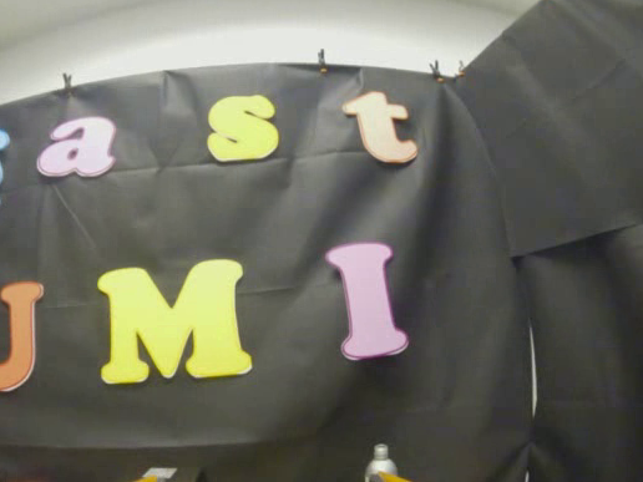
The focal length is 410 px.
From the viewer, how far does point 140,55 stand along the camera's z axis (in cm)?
118.8

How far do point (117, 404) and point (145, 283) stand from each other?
327mm

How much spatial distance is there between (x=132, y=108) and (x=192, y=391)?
2.958ft

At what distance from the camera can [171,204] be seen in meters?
0.934

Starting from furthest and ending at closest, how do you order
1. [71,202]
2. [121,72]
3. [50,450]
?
[121,72], [71,202], [50,450]

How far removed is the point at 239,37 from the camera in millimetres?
1299

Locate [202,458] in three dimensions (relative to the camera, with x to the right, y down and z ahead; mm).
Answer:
(-254, 539, 729)

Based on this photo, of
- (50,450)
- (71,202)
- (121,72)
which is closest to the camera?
(50,450)

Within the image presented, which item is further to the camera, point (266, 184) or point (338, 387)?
point (266, 184)

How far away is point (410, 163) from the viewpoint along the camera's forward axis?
1.081 m

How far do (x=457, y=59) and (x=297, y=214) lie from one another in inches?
40.97

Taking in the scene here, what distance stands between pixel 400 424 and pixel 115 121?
1.184 m

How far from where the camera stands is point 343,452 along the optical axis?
2.587 ft

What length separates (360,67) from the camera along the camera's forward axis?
1.218m

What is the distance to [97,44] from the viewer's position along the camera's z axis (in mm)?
1178

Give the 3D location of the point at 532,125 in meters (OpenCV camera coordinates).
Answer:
(0.561, -0.376, 0.917)

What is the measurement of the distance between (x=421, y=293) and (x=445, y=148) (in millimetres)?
491

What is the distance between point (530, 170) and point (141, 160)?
1004 millimetres

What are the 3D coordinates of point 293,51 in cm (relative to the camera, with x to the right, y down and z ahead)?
(-6.4, -75.3, 124.3)

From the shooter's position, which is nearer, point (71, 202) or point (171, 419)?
point (171, 419)

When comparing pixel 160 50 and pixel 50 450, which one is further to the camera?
pixel 160 50

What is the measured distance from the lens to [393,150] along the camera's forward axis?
1083 millimetres

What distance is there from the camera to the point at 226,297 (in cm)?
88.4
